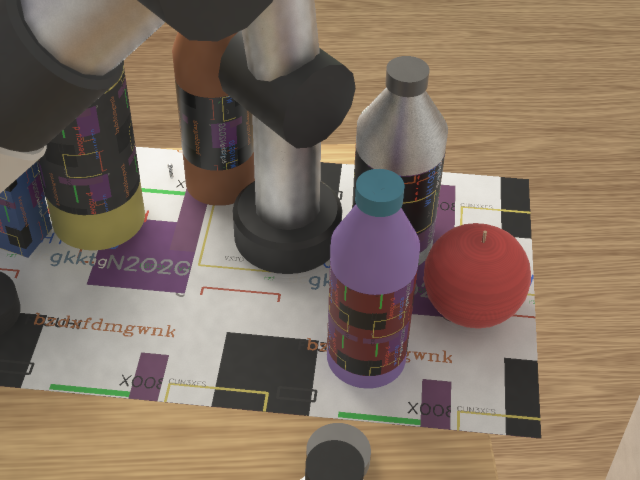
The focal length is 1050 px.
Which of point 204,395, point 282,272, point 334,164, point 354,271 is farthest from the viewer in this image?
point 334,164

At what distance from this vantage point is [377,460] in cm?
71.7

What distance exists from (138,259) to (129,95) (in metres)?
1.551

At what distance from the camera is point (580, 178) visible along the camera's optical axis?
2.168 metres

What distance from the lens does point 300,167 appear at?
0.772 metres

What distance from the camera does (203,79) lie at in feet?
2.584

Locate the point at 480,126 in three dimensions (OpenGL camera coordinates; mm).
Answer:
(347, 245, -2276)

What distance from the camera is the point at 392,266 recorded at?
0.669 metres

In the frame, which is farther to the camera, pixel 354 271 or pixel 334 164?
pixel 334 164

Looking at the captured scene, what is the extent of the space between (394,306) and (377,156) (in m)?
0.119

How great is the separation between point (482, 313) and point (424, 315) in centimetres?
6.2

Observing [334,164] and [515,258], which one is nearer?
[515,258]

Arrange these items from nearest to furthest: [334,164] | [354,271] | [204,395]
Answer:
[354,271], [204,395], [334,164]

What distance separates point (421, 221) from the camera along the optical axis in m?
0.802

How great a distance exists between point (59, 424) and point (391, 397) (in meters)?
0.233

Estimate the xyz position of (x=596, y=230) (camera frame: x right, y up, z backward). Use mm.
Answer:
(542, 19, -2066)

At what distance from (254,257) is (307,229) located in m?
0.048

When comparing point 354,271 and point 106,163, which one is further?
point 106,163

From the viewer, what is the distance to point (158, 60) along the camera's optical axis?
7.931 feet

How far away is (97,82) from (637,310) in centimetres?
163.2

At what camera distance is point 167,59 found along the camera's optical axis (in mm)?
2421

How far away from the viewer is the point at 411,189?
0.771 m

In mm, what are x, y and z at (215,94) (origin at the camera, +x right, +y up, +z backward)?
(-79, 110, -798)
